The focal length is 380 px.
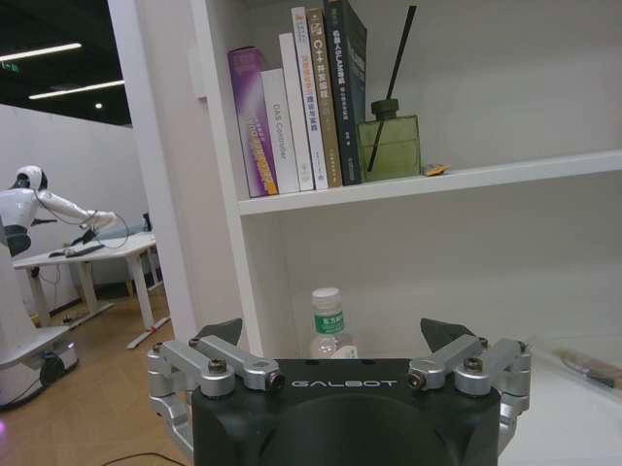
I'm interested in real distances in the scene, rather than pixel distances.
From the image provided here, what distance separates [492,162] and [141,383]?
2363mm

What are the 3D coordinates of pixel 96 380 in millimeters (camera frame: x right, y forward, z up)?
(-1390, 2456, -917)

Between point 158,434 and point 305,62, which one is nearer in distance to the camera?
point 305,62

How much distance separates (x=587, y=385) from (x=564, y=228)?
0.879ft

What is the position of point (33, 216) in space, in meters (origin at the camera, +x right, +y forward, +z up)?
(-1.882, 2.569, 0.152)

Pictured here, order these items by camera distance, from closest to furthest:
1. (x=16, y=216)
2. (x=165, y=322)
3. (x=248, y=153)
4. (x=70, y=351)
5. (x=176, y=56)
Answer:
1. (x=248, y=153)
2. (x=176, y=56)
3. (x=16, y=216)
4. (x=70, y=351)
5. (x=165, y=322)

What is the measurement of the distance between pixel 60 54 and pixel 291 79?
22.407ft

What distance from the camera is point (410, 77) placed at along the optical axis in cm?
66.8

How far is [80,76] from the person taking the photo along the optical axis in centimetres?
581.4

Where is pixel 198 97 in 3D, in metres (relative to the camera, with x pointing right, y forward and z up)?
(-0.215, 0.724, 0.268)

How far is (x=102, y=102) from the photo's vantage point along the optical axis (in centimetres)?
571.5

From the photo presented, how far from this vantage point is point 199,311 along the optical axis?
808 mm

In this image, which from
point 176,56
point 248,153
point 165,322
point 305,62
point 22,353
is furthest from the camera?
point 165,322

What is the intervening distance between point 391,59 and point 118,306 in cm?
410.0

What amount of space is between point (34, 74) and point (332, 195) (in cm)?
676.7

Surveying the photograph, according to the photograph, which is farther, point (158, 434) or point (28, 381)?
point (28, 381)

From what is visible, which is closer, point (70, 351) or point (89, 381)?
point (89, 381)

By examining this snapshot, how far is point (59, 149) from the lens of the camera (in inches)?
166.99

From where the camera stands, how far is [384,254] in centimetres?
72.9

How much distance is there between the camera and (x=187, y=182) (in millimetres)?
759

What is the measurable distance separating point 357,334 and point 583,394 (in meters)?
0.373

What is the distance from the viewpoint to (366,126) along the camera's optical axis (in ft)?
1.880

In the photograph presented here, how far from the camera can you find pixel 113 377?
246.9 centimetres
